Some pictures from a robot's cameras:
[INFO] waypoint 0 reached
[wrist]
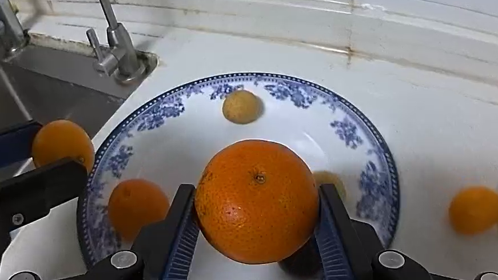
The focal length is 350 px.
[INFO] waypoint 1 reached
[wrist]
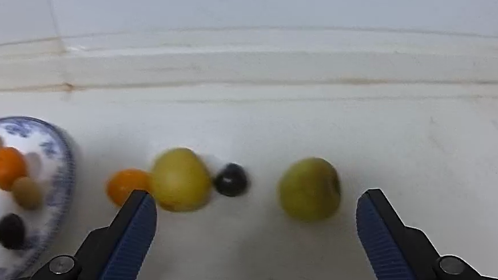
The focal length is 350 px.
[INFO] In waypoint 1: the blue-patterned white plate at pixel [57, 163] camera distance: 0.287m
